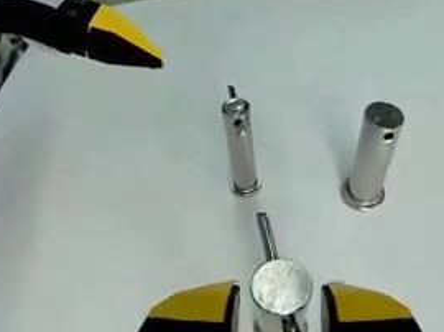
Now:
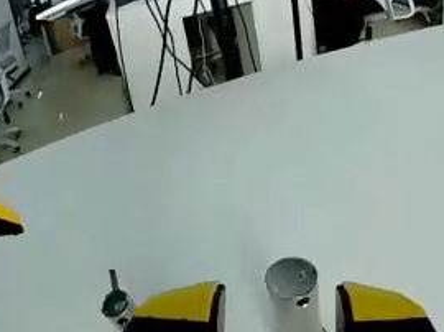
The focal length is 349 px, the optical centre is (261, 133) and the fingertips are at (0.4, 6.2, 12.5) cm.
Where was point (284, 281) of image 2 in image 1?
[379, 114]
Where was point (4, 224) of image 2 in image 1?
[143, 55]
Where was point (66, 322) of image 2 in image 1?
[141, 166]
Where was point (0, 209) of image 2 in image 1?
[143, 41]
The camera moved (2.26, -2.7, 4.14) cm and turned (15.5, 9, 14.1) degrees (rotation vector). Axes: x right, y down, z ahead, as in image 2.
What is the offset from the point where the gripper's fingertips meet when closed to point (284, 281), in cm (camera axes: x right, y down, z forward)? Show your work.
In image 1: (379, 114)
Lens distortion: too large to triangulate
Depth ≈ 11.8 cm
Right of the camera ≈ 0.8 cm
Down from the camera ≈ 5.4 cm
From the fingertips = (right, down, depth) - fingertips = (0.8, 5.4, 11.8) - (0.4, 6.2, 12.5) = (0.4, -0.8, -0.7) cm
If I closed now, would that point be between the fingertips? yes
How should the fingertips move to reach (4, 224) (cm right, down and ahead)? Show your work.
In image 1: (143, 55)
Lens distortion: too large to triangulate
Depth ≈ 13.9 cm
Right of the camera ≈ -13.2 cm
Down from the camera ≈ 4.7 cm
From the fingertips = (right, down, depth) - fingertips = (-13.2, 4.7, 13.9) - (0.4, 6.2, 12.5) = (-13.6, -1.5, 1.4) cm
If I closed now, would that point be between the fingertips? no
